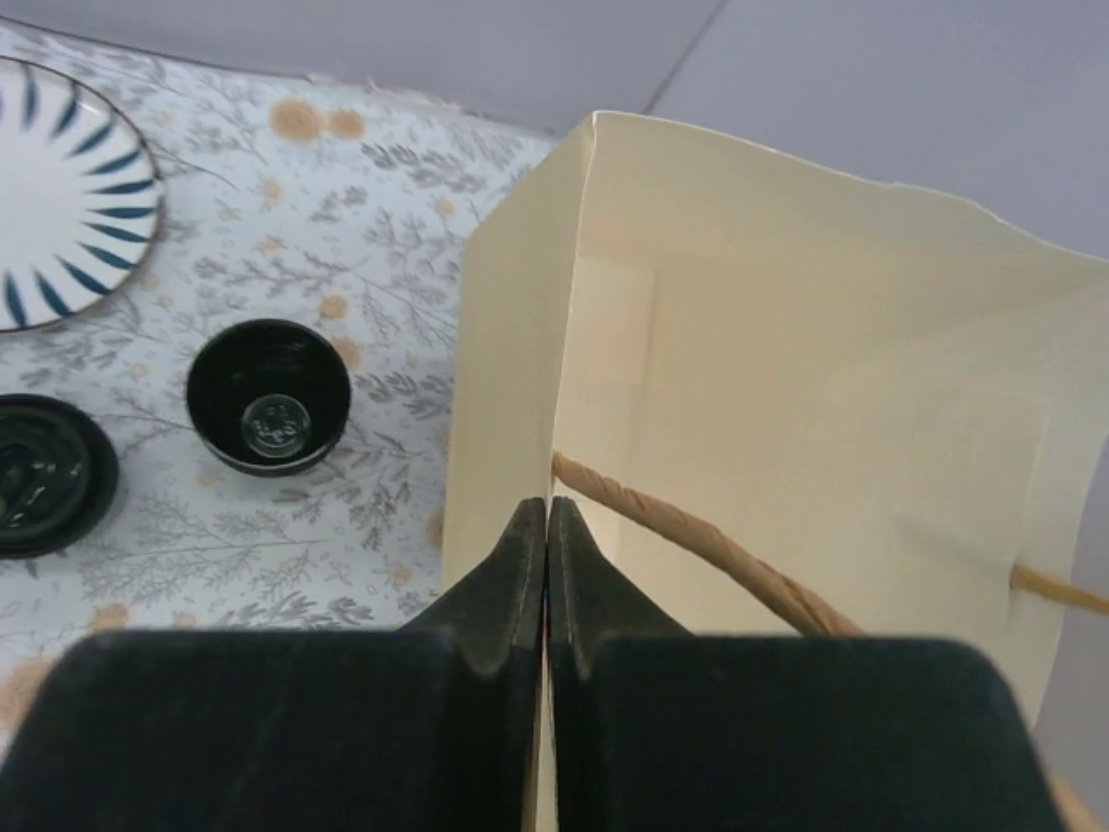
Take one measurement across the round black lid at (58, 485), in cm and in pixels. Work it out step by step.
Physical span ≈ 8.0 cm
Edges: (58, 401), (58, 548)
Apparent span = 548 − 401 = 147 px
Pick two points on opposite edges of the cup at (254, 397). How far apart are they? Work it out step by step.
Physical span ≈ 8.9 cm
Edges: (186, 397), (350, 397)
Apparent span = 350 − 186 = 164 px
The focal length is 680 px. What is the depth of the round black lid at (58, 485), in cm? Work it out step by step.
Distance = focal length × physical span ÷ apparent span = 680 × 8.0 ÷ 147 = 37.0 cm
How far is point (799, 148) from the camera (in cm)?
42.7
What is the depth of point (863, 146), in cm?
37.6
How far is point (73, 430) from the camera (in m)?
0.365
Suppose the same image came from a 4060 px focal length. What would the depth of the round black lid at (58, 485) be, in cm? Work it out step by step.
Distance = focal length × physical span ÷ apparent span = 4060 × 8.0 ÷ 147 = 221.0 cm
